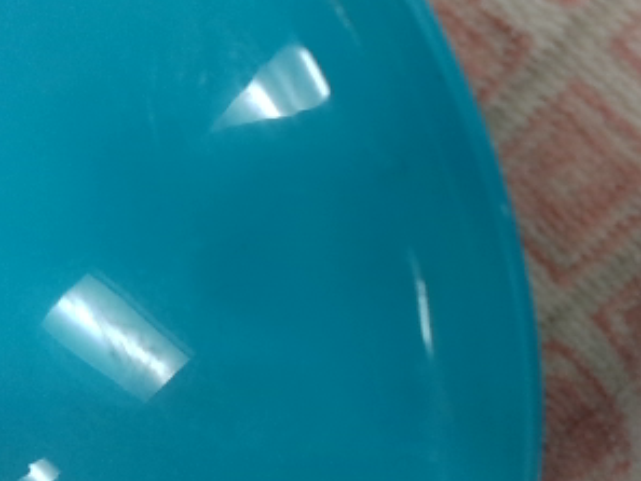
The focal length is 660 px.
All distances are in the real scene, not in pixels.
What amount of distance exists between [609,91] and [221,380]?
57mm

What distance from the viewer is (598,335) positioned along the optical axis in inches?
2.96

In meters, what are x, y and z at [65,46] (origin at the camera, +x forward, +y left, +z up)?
(0.082, 0.031, 0.024)

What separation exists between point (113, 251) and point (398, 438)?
43 mm

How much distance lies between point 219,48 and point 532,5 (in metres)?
0.03

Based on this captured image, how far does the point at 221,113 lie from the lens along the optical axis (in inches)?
3.03

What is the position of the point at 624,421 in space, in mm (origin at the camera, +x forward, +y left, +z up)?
(73, -34, -20)

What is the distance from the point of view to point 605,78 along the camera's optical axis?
0.07m

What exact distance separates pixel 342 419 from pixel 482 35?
4.8cm

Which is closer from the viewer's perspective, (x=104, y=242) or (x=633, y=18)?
(x=633, y=18)

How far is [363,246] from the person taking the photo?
7.5 cm

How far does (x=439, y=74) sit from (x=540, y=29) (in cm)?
1.3

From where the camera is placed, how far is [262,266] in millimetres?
80

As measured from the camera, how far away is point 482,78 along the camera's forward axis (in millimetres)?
71

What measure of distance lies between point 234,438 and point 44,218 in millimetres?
39

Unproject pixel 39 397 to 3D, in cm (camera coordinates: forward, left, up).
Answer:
(9.7, 4.1, -2.3)

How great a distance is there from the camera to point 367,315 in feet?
0.25

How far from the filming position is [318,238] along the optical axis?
0.08 meters

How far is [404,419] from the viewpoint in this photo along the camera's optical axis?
78 mm
